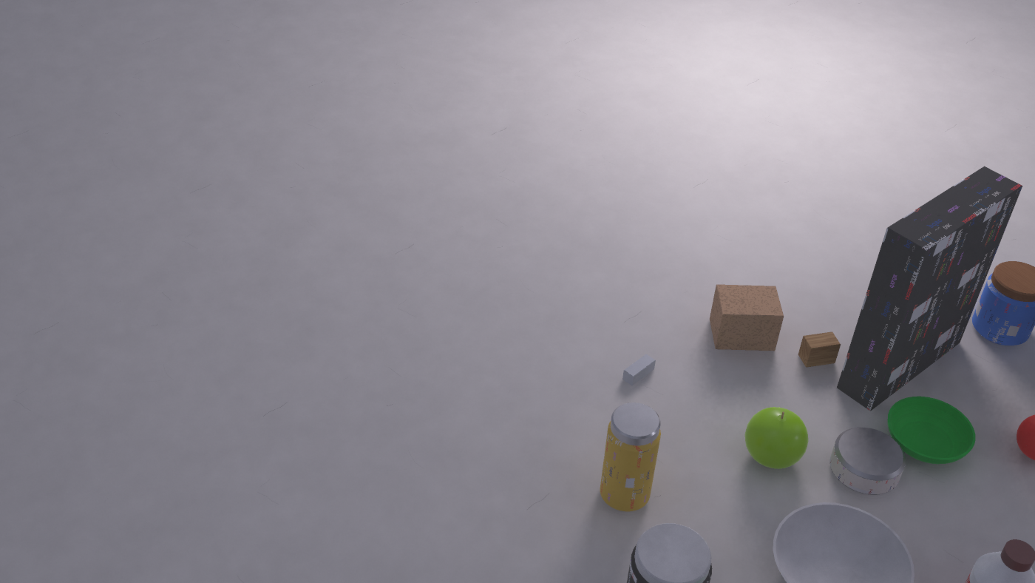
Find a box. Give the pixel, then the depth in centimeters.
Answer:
(746,317), 150.8 centimeters

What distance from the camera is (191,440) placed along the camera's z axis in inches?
54.66

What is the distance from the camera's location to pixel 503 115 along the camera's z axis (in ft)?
6.504

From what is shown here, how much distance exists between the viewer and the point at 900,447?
1.376 meters

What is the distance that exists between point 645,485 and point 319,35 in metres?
1.254

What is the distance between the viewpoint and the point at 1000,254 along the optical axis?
1732 millimetres

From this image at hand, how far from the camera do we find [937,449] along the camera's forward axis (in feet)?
4.649

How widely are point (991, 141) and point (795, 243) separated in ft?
1.660

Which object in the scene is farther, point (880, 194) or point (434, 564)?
point (880, 194)

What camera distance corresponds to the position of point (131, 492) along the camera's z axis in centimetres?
132.5

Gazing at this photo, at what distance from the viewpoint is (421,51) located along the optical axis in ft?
7.040

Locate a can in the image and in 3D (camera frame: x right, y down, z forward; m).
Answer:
(867,461), at (0.421, 0.204, 1.357)

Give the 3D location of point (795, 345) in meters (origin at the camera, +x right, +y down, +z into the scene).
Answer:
(0.384, 0.074, 1.560)

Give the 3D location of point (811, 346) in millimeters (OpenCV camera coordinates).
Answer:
(392, 74, 1505)

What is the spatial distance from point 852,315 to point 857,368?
0.174m

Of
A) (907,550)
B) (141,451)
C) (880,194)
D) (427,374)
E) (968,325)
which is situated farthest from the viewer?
(880,194)

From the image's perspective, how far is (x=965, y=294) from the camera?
1.476m

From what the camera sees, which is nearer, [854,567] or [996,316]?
[854,567]

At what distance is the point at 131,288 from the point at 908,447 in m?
1.067
